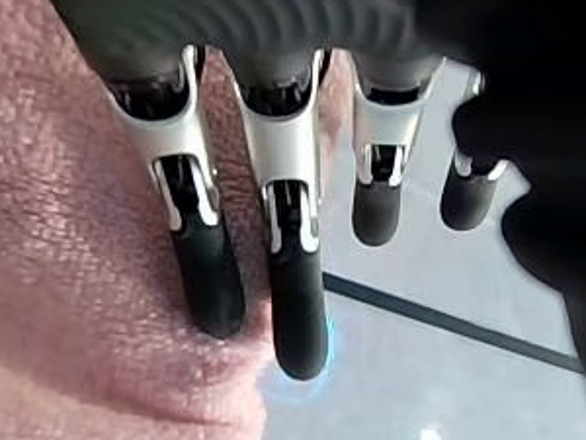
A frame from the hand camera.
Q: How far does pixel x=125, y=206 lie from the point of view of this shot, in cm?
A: 13.9 cm.
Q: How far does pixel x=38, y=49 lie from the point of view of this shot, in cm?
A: 13.0 cm.
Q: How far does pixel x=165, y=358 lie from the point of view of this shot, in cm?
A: 14.5 cm.
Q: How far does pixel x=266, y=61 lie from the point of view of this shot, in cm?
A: 10.4 cm.
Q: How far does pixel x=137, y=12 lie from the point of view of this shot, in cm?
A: 8.8 cm.
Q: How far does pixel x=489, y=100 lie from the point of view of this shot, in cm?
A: 6.5 cm.
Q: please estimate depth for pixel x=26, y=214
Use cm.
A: 13.1 cm.
